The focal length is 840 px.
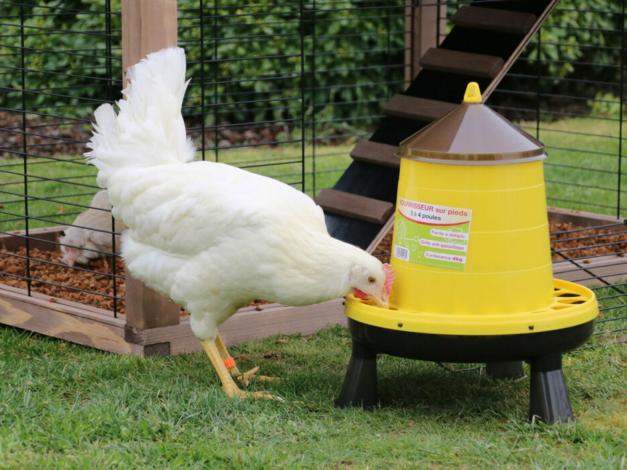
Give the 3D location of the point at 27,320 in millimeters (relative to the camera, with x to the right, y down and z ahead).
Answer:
(-1502, 451, 4421)

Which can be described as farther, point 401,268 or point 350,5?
point 350,5

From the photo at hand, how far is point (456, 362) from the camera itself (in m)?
3.19

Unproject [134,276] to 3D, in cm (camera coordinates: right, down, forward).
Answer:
(-79, 18, 373)

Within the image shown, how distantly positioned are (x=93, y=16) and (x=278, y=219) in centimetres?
719

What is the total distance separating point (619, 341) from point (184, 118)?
6.58m

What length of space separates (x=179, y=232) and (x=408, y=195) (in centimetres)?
95

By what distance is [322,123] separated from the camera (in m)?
10.4

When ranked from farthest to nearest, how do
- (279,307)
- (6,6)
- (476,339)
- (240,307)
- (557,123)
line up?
(557,123), (6,6), (279,307), (240,307), (476,339)

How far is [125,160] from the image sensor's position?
3704mm

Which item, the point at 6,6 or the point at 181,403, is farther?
the point at 6,6

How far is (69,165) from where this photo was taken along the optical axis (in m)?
8.23

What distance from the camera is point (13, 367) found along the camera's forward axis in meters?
3.83

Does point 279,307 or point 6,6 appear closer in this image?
point 279,307

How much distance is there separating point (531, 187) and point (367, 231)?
1.58m

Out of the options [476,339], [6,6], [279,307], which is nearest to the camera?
[476,339]

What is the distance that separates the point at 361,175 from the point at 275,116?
17.8ft

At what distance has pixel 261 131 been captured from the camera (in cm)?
1036

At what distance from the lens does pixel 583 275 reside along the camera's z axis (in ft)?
16.5

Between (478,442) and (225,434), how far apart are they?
926 mm

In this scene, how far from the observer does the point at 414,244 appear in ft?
10.6

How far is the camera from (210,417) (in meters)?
3.25

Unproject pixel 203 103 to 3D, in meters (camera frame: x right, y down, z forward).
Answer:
(-0.53, -0.63, 4.04)
